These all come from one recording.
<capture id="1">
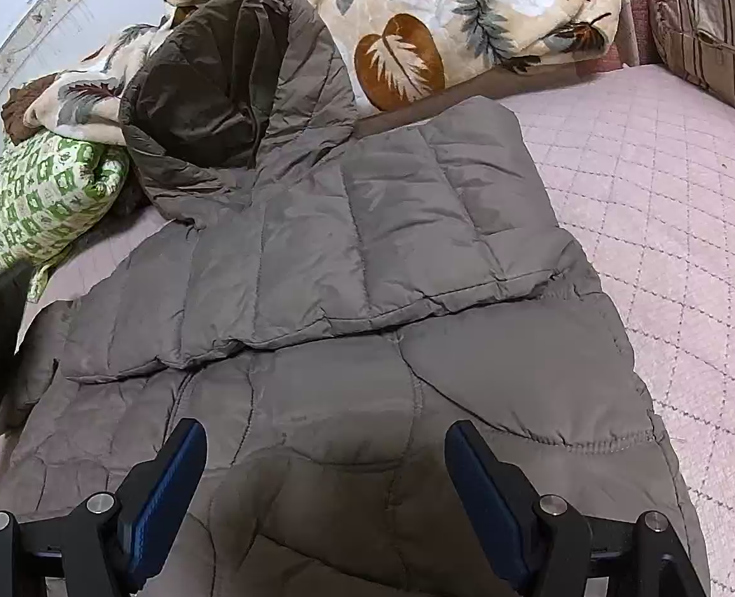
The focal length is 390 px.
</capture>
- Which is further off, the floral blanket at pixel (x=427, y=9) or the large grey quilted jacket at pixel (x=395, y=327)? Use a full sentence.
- Between the floral blanket at pixel (x=427, y=9) and the large grey quilted jacket at pixel (x=395, y=327), the more distant from the lens is the floral blanket.
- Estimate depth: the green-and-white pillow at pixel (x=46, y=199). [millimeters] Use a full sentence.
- The distance from the camera to the green-and-white pillow at pixel (x=46, y=199) comes out to 450 millimeters.
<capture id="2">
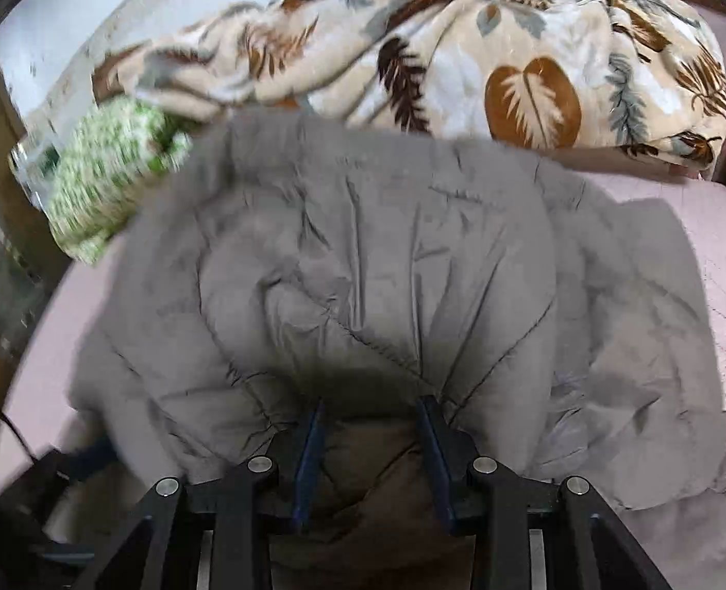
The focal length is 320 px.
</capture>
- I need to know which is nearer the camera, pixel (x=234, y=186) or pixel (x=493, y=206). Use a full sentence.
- Looking at pixel (x=234, y=186) and pixel (x=493, y=206), what sits nearer the lens is pixel (x=493, y=206).
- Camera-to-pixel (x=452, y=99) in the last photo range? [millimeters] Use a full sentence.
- By my estimate, pixel (x=452, y=99) in the last photo is 292 millimeters from the camera.
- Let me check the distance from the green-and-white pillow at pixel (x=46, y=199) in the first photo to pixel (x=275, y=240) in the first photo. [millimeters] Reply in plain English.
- Straight-line distance, the green-and-white pillow at pixel (x=46, y=199) in the first photo to pixel (x=275, y=240) in the first photo: 487 millimeters.
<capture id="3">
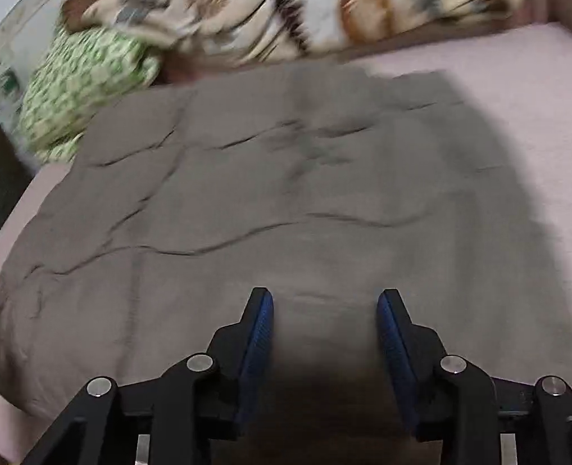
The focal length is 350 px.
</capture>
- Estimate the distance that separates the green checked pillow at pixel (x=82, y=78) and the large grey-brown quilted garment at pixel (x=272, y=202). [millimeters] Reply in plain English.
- Straight-line distance, the green checked pillow at pixel (x=82, y=78) to the large grey-brown quilted garment at pixel (x=272, y=202): 694 millimeters.
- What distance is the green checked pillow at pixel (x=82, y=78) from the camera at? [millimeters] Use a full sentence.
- The green checked pillow at pixel (x=82, y=78) appears at a camera distance of 610 millimeters.
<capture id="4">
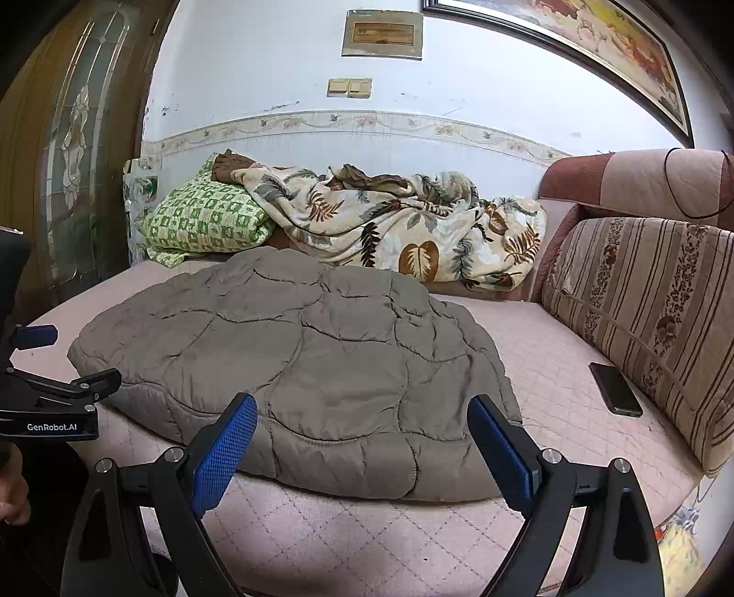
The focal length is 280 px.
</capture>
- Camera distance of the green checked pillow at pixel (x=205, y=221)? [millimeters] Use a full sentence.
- From the viewpoint of this photo, the green checked pillow at pixel (x=205, y=221) is 708 millimeters away.
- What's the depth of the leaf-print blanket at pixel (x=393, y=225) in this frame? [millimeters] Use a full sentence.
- The distance between the lens and the leaf-print blanket at pixel (x=393, y=225) is 764 millimeters.
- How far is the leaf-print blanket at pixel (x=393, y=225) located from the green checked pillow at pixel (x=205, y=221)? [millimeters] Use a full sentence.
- A straight line from the leaf-print blanket at pixel (x=393, y=225) to the green checked pillow at pixel (x=205, y=221) would be 555 millimeters long.
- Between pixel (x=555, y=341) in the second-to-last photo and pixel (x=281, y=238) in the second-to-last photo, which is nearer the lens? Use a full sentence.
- Of pixel (x=281, y=238) in the second-to-last photo and pixel (x=555, y=341) in the second-to-last photo, nearest the camera position is pixel (x=555, y=341) in the second-to-last photo.
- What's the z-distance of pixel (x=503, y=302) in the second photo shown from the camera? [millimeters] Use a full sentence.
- The estimated depth of pixel (x=503, y=302) in the second photo shown from the camera is 106 millimeters.
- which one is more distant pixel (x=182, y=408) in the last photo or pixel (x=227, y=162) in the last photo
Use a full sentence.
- Of pixel (x=182, y=408) in the last photo and pixel (x=227, y=162) in the last photo, the more remote from the camera is pixel (x=227, y=162) in the last photo.
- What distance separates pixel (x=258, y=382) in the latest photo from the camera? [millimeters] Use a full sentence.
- The camera is separated from pixel (x=258, y=382) in the latest photo by 197 millimeters.
